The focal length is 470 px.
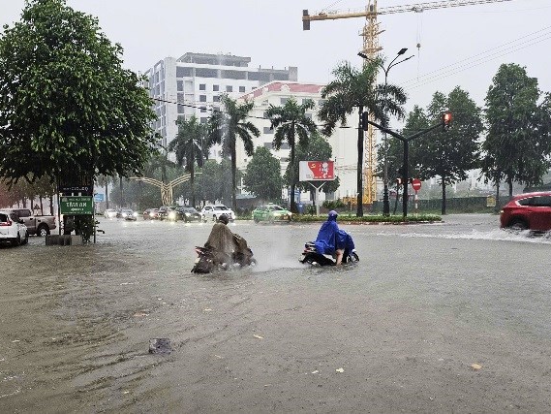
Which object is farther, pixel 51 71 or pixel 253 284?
pixel 51 71

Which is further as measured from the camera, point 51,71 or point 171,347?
point 51,71

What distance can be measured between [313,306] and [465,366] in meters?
2.98

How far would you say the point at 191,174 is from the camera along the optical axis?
200ft

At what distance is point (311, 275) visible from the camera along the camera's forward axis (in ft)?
34.9

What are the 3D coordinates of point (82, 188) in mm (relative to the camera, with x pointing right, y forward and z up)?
(-8979, 21480, 857)

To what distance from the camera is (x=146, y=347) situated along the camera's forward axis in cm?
557

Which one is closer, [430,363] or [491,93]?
[430,363]

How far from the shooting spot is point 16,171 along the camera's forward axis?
20.1 m

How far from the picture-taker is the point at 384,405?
4.00 meters

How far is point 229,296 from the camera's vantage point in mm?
8530

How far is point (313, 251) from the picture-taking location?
39.3 feet

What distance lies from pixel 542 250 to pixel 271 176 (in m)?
58.1

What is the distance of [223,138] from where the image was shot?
173 feet

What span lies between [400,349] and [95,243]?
18.3m

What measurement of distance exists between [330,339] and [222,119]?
4847cm

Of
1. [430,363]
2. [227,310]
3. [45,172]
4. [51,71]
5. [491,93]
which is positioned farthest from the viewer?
[491,93]

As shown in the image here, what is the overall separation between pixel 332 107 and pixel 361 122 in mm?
8879

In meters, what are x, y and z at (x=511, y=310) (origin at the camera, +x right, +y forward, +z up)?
(3.44, 7.25, -1.52)

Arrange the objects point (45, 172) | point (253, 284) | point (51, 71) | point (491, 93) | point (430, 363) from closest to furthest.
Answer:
point (430, 363) → point (253, 284) → point (51, 71) → point (45, 172) → point (491, 93)

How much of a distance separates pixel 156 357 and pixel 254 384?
1377 millimetres

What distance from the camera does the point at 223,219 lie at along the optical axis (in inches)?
442

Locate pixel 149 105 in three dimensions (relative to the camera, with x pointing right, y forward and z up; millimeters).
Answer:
(-5687, 21037, 4589)
